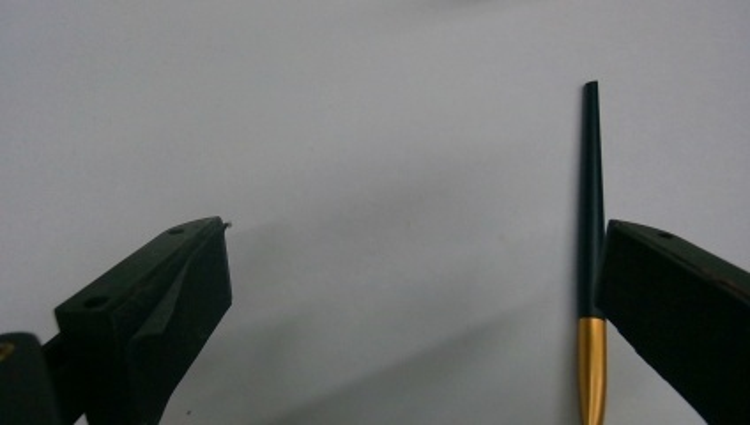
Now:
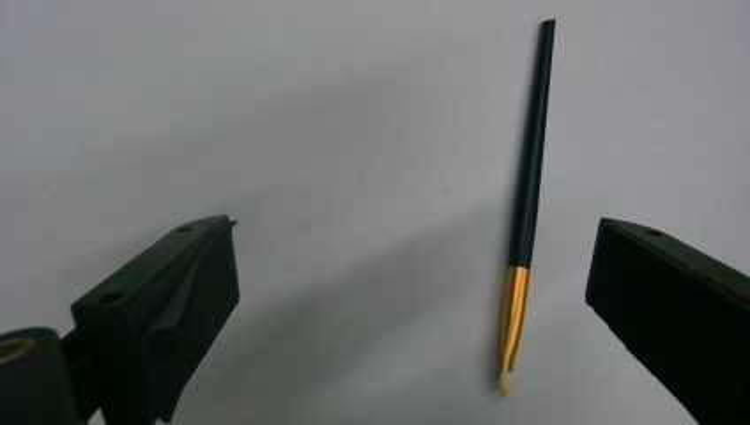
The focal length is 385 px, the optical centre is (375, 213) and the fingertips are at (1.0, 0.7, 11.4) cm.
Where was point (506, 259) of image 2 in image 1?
[576, 311]
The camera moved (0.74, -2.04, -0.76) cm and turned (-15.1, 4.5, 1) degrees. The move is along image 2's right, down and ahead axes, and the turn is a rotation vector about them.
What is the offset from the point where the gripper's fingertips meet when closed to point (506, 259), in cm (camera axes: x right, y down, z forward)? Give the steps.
Same point in image 1: (576, 311)
Lens distortion: small
Without the rotation = (576, 311) rotated by (15.1, -4.5, -1) degrees = (534, 203)
Parallax in y = 203 - 259 = -56 px
Pixels from centre = 203 - 213 = -10 px
Depth = (focal length * move down - pixels from centre * move ahead) / parallax = (385 * (-2.04) - (-10) * (-0.76)) / (-56) = (-785.4 - 7.6) / (-56) = -793 / (-56) = 14.2 cm
Right of the camera = (x - centre x) * depth / focal length = (506 - 375) * 14.2 / 385 = 4.8 cm
Down from the camera = (y - centre y) * depth / focal length = (259 - 213) * 14.2 / 385 = 1.7 cm
Offset = (right, down, depth) - fingertips = (4.8, 1.7, 14.2) - (1.0, 0.7, 11.4) = (3.8, 1.0, 2.8) cm
Would the fingertips close on that exact spot? no
